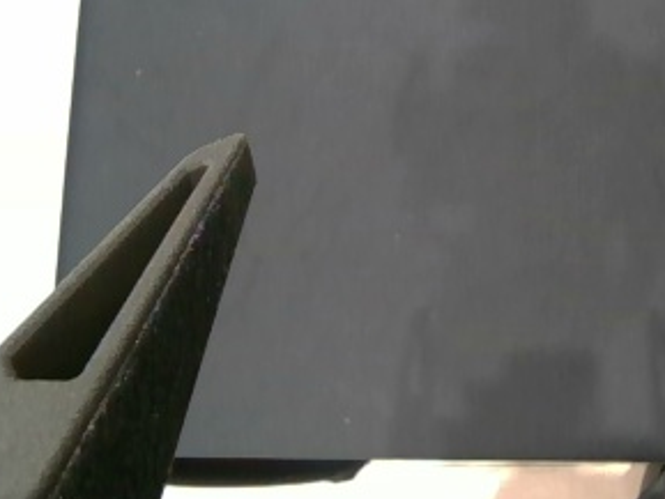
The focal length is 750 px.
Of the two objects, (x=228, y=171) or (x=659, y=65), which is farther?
(x=659, y=65)

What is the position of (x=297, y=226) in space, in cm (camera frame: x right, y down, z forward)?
(-1.5, -1.1, 36.6)

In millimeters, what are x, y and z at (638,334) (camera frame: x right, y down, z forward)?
(136, 39, 319)

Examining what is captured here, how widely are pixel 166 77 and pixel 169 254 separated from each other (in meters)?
0.310

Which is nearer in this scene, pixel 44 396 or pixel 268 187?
pixel 44 396

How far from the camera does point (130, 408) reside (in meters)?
0.086

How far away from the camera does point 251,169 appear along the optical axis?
0.422 feet

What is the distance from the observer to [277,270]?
1.205 feet

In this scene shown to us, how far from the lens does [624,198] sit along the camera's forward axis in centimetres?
32.5

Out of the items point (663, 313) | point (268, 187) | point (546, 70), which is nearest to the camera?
point (663, 313)

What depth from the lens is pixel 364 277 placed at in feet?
1.167

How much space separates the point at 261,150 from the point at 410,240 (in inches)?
3.39

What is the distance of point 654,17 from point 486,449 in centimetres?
21.6

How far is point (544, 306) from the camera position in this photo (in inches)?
13.05

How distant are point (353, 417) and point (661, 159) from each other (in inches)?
7.27

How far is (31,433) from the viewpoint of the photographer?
77 mm

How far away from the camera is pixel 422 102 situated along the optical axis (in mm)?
355

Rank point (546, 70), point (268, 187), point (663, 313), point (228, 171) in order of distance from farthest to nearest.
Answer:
1. point (268, 187)
2. point (546, 70)
3. point (663, 313)
4. point (228, 171)

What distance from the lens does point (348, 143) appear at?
36.3cm

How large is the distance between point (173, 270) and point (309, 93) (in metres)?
0.284

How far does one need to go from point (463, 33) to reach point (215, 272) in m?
0.274

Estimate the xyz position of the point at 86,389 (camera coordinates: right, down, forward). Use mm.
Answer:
(-24, 14, 81)

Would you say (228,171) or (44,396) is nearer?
(44,396)
